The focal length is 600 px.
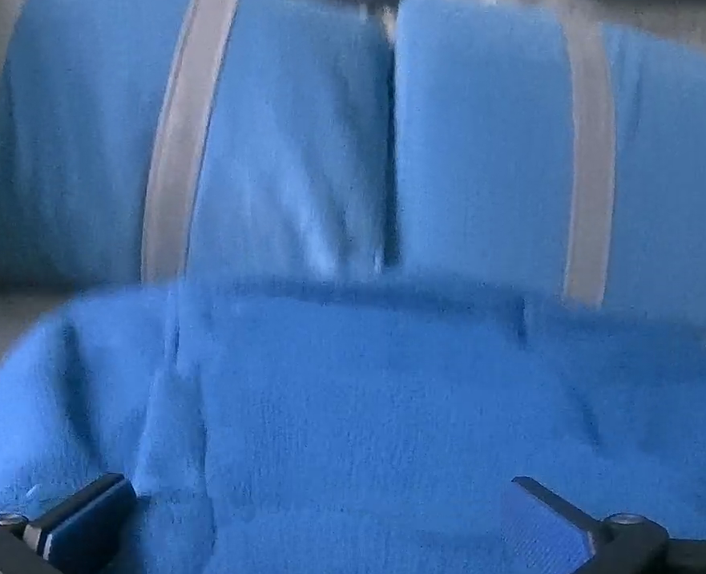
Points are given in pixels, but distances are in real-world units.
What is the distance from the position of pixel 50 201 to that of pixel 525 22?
0.491m

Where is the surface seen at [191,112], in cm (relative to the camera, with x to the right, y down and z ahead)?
(-13.9, -15.5, 49.3)

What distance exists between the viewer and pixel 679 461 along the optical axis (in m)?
0.244

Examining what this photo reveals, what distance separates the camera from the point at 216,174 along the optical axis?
49.4 centimetres

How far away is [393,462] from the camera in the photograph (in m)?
0.210

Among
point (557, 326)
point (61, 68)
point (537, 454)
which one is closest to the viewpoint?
point (537, 454)

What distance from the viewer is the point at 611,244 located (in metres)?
0.535

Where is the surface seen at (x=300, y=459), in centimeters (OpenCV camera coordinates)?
(-1.9, 6.1, 20.4)

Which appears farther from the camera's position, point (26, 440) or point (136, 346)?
point (136, 346)

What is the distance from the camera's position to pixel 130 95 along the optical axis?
0.482m

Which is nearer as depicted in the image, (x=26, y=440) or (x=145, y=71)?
(x=26, y=440)

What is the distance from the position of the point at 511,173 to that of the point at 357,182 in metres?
0.145

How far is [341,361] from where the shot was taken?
0.276 meters

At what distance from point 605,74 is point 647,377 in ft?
1.188

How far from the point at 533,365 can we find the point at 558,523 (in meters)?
0.197

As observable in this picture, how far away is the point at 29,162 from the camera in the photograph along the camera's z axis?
0.460 metres

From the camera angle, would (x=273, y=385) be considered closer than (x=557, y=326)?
Yes

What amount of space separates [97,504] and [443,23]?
0.558m

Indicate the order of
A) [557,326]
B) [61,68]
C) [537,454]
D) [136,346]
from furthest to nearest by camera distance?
[61,68]
[557,326]
[136,346]
[537,454]

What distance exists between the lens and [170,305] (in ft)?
1.005

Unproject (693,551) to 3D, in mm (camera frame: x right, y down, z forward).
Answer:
(60, 43, 83)

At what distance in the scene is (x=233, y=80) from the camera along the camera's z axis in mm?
504

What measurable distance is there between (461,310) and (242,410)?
0.162 m
